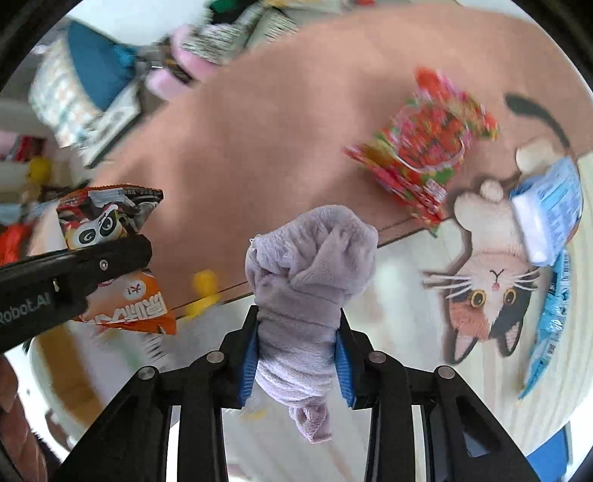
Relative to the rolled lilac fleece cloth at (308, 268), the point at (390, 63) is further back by 6.1 cm.
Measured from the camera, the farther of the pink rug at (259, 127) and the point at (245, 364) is the pink rug at (259, 127).
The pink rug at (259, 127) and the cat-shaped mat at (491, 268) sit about 23.8 cm from each other.
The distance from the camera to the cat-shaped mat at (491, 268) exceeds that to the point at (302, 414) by 4.6 cm.
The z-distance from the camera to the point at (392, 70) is 16.0 cm.
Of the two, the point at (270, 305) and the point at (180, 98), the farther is the point at (180, 98).
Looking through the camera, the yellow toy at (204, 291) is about 20.1 cm away.
